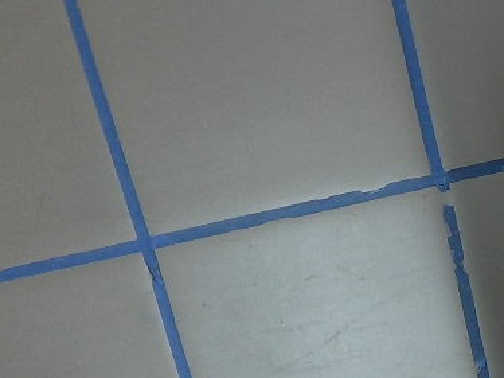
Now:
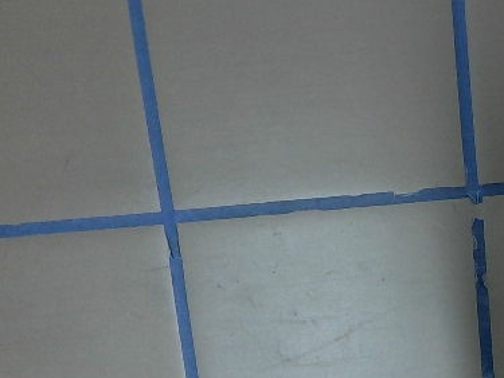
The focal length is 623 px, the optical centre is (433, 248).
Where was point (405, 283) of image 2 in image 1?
[384, 279]
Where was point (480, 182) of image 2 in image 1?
[445, 168]
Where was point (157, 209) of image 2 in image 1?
[134, 237]
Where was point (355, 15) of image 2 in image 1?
[297, 20]
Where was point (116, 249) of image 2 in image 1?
[100, 281]
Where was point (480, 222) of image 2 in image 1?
[450, 209]
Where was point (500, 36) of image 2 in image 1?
[444, 20]
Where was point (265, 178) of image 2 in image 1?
[233, 193]
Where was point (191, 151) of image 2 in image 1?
[157, 176]
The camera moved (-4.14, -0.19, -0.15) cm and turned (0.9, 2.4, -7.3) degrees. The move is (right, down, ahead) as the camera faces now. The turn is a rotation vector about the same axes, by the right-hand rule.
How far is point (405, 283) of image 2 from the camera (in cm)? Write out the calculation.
Match in image 1: (384, 279)
Lens distortion: small
With the camera's turn undone = (384, 279) rotated by (-0.9, -2.4, 7.3) degrees = (353, 281)
Parallax in x = 353 - 405 = -52 px
Pixels from centre = 353 - 433 = -80 px
Depth = (focal length × move right - pixels from centre × move ahead) / parallax = (623 × (-4.14) - (-80) × (-0.15)) / (-52) = (-2579.22 - 12) / (-52) = -2591.22 / (-52) = 49.8 cm
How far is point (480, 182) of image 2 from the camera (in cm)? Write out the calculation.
Match in image 1: (445, 168)
Lens distortion: small
With the camera's turn undone = (445, 168) rotated by (-0.9, -2.4, 7.3) degrees = (428, 178)
Parallax in x = 428 - 480 = -52 px
Pixels from centre = 428 - 433 = -5 px
Depth = (focal length × move right - pixels from centre × move ahead) / parallax = (623 × (-4.14) - (-5) × (-0.15)) / (-52) = (-2579.22 - 0.75) / (-52) = -2579.97 / (-52) = 49.6 cm
